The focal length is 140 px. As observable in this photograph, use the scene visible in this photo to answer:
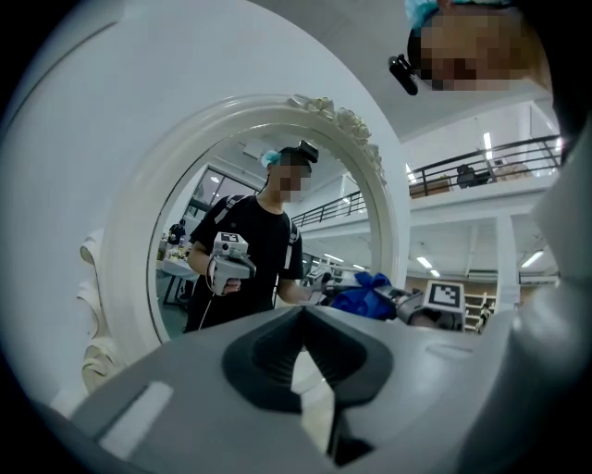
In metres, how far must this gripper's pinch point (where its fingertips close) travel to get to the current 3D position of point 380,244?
0.322

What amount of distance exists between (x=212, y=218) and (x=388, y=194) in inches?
26.60

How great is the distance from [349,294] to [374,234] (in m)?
0.179

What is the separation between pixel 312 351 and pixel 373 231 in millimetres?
346

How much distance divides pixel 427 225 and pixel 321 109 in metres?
2.791

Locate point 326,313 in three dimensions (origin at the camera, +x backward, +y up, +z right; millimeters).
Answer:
(-91, -54, 20)

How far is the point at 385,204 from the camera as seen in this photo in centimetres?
32.4

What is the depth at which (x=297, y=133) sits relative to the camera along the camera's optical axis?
0.746 feet

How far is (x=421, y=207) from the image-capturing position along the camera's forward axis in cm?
195.5

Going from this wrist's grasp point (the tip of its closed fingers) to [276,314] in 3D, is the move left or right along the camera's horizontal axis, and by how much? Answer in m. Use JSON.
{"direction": "left", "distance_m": 0.024}

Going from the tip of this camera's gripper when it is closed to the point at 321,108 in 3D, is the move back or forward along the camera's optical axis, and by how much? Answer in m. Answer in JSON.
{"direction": "forward", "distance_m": 0.099}

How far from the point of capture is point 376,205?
1.115ft

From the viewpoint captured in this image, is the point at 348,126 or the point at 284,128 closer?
the point at 284,128

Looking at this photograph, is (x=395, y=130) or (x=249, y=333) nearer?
(x=249, y=333)

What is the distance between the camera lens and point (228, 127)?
0.141 m

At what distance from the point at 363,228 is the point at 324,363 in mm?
3160

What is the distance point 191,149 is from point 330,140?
26.1cm

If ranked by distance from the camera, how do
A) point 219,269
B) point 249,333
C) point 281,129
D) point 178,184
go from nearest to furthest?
point 249,333 < point 178,184 < point 281,129 < point 219,269

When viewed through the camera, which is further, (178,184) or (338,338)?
(178,184)

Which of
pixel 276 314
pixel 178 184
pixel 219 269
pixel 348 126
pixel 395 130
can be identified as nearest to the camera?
pixel 276 314

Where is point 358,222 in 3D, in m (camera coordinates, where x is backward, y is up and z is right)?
(-3.011, 0.343, 1.342)

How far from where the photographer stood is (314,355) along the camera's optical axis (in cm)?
9.3

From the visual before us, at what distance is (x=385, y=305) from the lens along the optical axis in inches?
9.32

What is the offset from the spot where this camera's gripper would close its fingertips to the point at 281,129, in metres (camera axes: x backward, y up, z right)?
(-0.091, 0.238, -0.038)

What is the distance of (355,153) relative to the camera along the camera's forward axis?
0.930 feet

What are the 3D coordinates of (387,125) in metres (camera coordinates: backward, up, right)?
(-0.545, 0.595, 0.464)

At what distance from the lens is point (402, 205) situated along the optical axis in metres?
0.489
